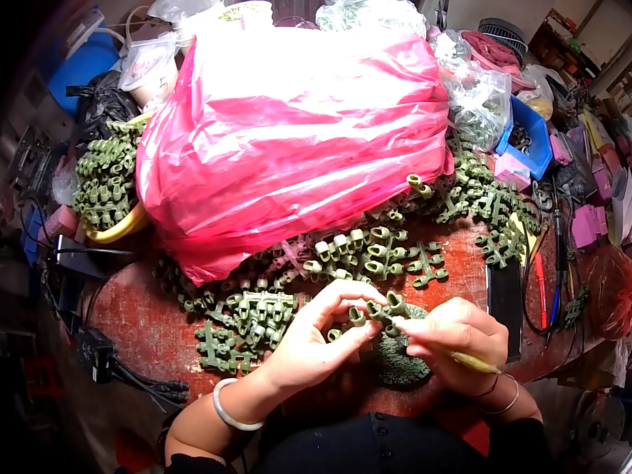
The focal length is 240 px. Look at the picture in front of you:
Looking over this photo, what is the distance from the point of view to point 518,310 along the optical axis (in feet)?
0.899

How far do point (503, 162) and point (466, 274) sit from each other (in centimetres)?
23.1

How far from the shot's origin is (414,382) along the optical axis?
25.9 centimetres

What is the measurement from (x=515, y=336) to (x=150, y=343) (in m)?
0.571

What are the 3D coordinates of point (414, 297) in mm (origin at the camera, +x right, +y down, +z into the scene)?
(131, 81, 300)

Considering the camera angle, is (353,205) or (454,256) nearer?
(353,205)

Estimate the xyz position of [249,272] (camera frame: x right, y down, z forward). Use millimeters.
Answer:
(-85, 43, 298)

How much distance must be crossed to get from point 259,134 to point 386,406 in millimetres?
348

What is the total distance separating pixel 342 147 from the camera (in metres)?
0.217

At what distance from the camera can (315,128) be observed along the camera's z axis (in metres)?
0.212

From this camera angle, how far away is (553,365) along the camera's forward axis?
0.780 feet

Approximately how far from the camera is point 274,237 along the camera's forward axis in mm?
248

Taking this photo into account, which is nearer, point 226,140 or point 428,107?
point 226,140

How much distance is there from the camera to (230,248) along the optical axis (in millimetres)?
254

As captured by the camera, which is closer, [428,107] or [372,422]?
[372,422]

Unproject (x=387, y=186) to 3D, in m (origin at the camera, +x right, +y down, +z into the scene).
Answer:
(0.076, -0.055, 0.250)

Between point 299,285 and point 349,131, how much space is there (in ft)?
0.625

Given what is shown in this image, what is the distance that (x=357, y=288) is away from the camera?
206 millimetres

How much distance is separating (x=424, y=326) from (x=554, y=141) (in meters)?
0.551

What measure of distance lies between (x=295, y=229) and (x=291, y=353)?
0.120 metres

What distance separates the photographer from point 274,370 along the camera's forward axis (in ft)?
0.646

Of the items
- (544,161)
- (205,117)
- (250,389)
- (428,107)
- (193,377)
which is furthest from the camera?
(544,161)

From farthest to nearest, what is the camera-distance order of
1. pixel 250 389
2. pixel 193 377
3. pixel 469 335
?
pixel 193 377, pixel 250 389, pixel 469 335
